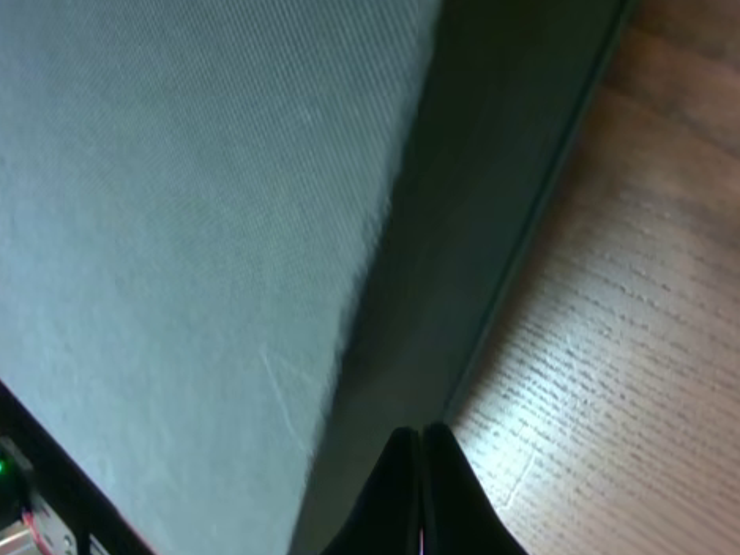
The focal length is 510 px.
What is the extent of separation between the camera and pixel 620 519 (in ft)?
0.493

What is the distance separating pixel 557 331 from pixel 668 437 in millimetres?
41

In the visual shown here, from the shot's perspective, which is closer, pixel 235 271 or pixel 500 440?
pixel 235 271

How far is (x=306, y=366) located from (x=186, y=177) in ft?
0.161

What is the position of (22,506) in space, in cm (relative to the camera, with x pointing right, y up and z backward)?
(-28.9, -19.2, -45.1)

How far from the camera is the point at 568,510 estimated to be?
0.528 feet

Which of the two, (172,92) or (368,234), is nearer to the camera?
(368,234)

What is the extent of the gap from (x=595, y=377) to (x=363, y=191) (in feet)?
0.314

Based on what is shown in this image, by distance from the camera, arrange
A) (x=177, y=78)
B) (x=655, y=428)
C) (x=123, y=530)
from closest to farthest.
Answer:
(x=177, y=78) → (x=655, y=428) → (x=123, y=530)

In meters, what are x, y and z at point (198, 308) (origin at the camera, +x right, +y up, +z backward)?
(-0.039, -0.007, -0.122)

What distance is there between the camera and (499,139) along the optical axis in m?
0.106

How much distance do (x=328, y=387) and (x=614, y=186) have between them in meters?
0.086

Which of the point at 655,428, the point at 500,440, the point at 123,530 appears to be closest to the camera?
the point at 655,428

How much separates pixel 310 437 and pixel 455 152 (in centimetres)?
6.6

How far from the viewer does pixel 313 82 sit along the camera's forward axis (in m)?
0.091

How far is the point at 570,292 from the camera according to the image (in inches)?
5.53

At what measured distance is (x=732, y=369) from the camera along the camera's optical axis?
12.0 centimetres

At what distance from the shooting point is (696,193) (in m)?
0.114

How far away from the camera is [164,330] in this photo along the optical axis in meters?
0.132

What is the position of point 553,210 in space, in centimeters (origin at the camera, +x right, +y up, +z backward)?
(5.0, 1.8, -13.7)

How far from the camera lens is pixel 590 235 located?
0.434 feet

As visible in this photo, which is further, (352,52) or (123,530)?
(123,530)
